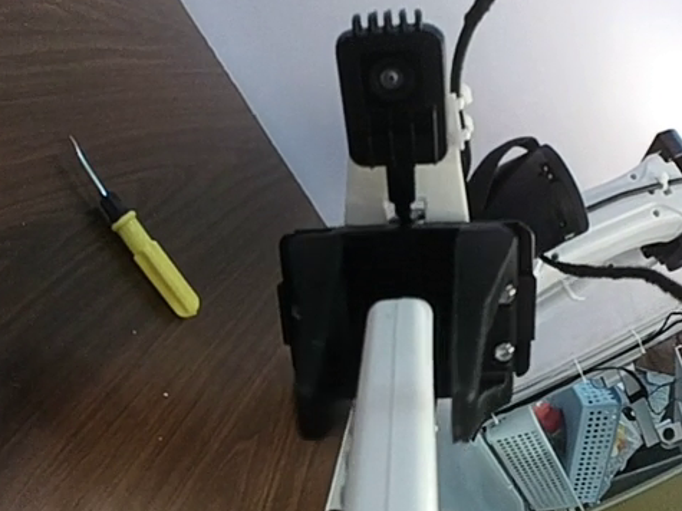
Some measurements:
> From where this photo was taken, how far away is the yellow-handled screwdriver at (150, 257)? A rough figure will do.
Roughly 0.30 metres from the viewpoint.
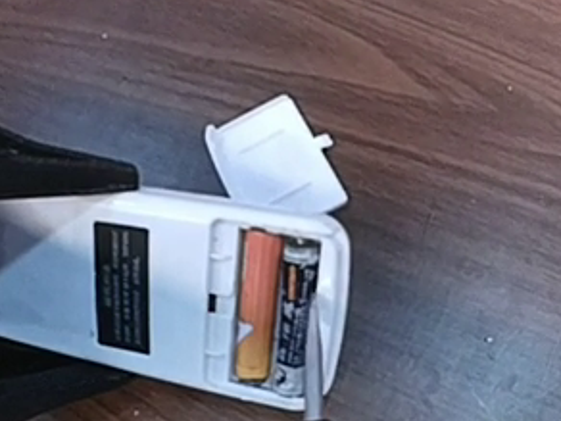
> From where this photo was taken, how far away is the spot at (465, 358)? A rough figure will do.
Roughly 0.20 metres from the viewpoint.
